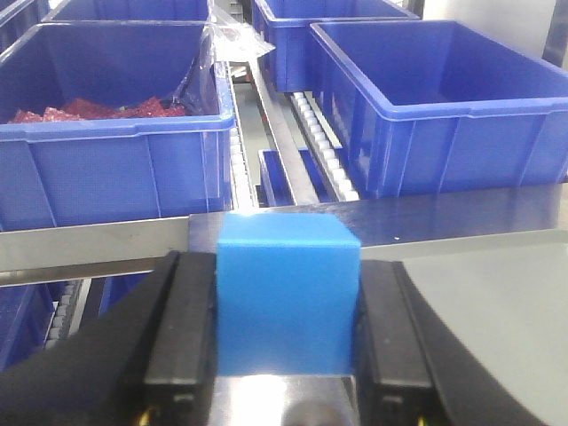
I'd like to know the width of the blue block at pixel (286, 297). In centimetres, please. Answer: 3.3 centimetres
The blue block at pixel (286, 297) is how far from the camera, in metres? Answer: 0.102 metres
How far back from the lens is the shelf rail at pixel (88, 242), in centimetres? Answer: 59.9 centimetres
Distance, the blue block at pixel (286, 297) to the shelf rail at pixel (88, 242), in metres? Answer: 0.560 metres
